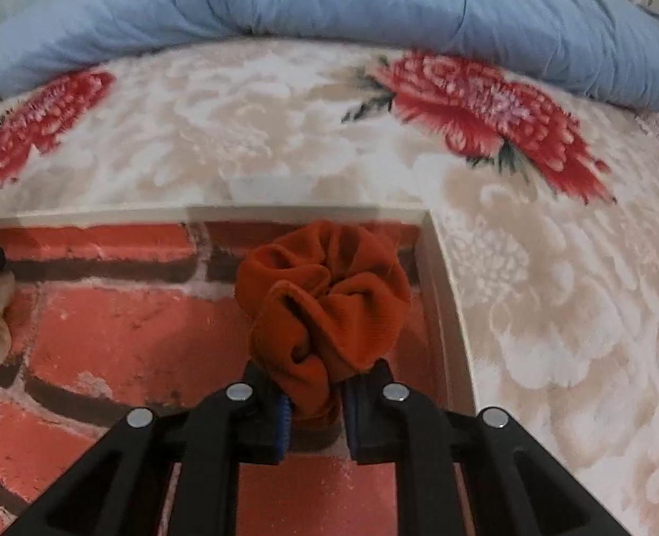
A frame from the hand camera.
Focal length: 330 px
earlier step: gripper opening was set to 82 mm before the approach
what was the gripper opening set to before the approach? it was set to 82 mm.
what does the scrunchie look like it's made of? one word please fabric
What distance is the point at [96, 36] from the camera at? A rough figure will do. 30cm.
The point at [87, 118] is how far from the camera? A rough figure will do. 26cm.
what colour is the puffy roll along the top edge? light blue
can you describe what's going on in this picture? a black two-jaw gripper is at a rust-orange scrunchie, which sits between its tips. below it is a shallow light-rimmed tray or panel with a red brick pattern, resting on a cream and beige floral cover. a puffy blue roll runs along the top of the view.
